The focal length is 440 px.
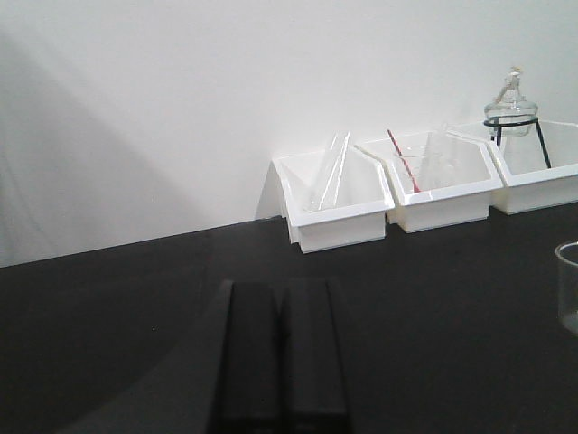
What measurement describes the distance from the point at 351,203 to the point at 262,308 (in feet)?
2.26

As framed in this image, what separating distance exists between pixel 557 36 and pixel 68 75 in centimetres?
87.3

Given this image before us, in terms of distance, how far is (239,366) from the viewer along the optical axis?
0.275 feet

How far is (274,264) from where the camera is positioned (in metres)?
0.64

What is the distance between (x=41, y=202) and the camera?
0.80m

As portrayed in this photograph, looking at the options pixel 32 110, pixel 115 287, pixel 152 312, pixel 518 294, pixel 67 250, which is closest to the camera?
pixel 518 294

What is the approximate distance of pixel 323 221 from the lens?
24.53 inches

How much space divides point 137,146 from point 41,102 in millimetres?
169

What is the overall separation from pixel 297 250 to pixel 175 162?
0.29 m

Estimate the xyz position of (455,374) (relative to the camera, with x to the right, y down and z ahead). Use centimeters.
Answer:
(14.7, 14.8, 37.5)

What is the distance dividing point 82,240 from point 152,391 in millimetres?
829

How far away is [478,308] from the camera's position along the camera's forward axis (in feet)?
1.50

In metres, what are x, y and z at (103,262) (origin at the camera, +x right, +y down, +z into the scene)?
(-0.297, 0.111, 0.760)

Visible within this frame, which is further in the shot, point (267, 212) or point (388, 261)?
point (267, 212)

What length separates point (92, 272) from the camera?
72.6 cm

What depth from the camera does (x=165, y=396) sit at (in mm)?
71

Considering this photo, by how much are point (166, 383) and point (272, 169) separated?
76.0 centimetres

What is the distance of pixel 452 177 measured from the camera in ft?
2.43

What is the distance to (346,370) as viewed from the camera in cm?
8.1

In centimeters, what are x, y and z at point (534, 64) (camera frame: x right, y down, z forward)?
(47.4, -24.6, 83.4)

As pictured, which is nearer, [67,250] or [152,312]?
[152,312]

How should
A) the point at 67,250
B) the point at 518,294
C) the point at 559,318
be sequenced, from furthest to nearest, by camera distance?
the point at 67,250 > the point at 518,294 > the point at 559,318

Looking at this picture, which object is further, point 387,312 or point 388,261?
point 388,261
